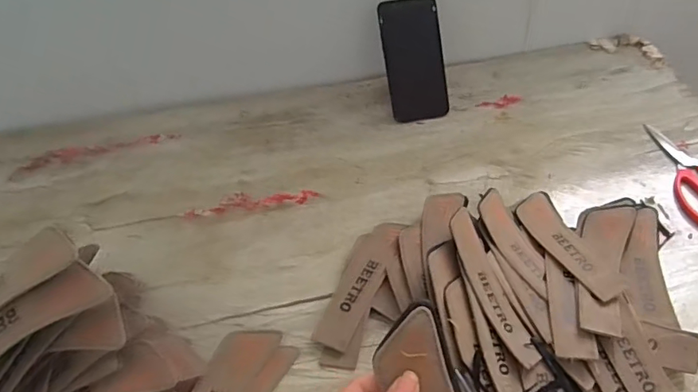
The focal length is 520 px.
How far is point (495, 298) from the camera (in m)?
0.49
